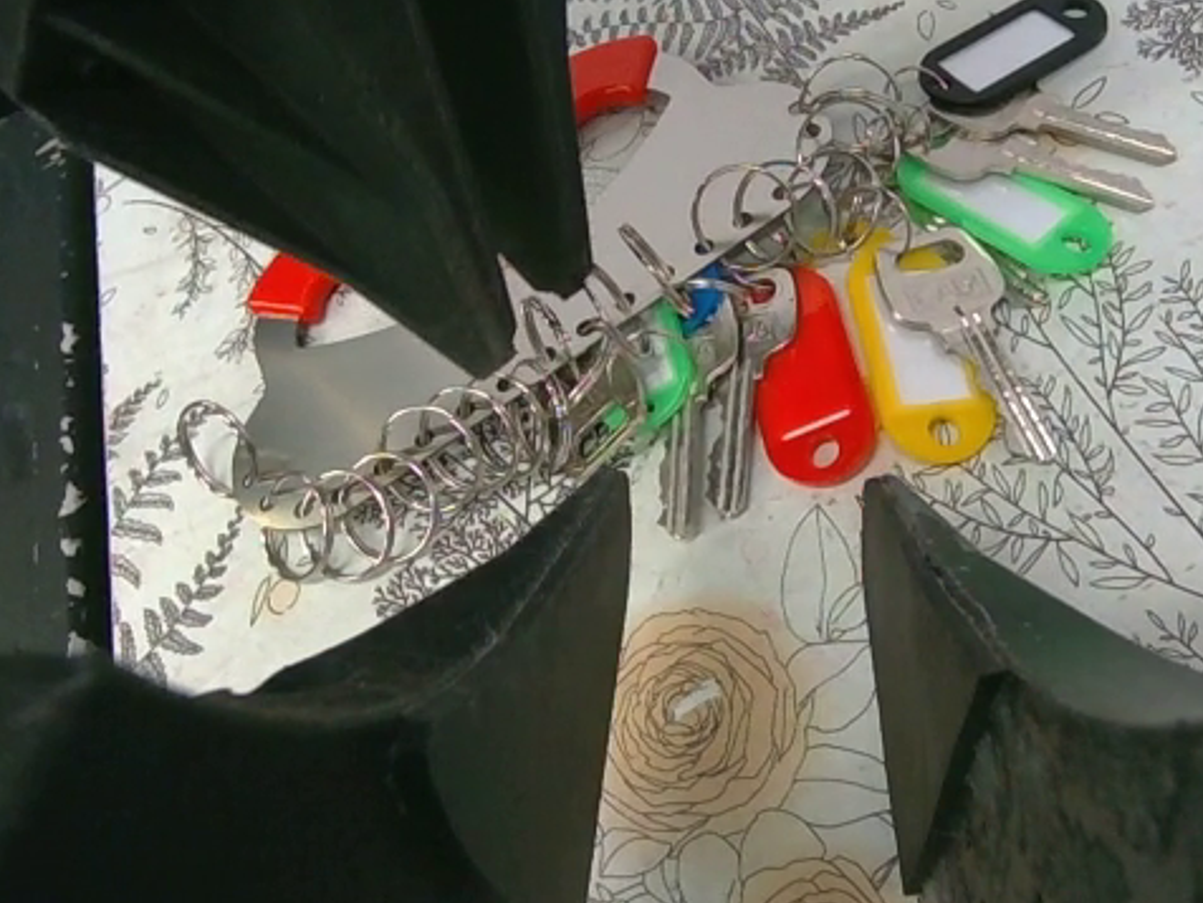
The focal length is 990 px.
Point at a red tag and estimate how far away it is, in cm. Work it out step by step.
Position in the image: (817, 400)
Edge pixels: (755, 396), (856, 364)
Apparent size = sqrt((856 - 755)^2 + (396 - 364)^2) = 106 px
Real size: about 2.1 cm
Distance = focal length * real size / apparent size = 990 * 2.1 / 106 = 19.6 cm
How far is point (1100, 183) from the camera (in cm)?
20.4
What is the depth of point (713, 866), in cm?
15.9
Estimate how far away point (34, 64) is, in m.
0.130
